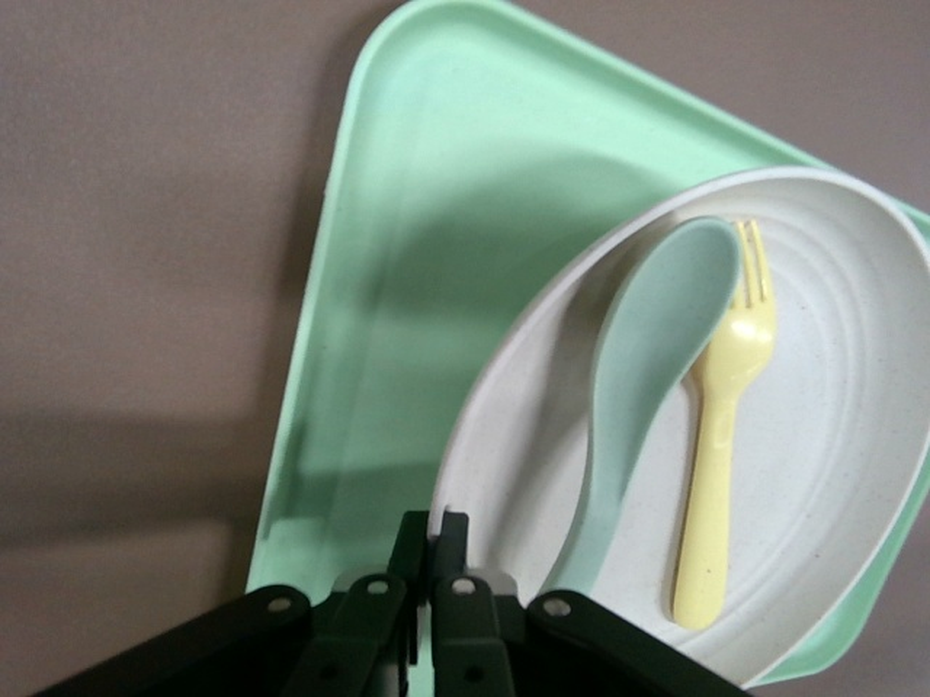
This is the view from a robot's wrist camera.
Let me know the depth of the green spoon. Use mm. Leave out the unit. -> 146
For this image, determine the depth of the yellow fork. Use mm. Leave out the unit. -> 170
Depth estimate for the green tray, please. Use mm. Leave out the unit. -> 166
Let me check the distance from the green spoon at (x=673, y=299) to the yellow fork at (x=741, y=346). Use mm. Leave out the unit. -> 39
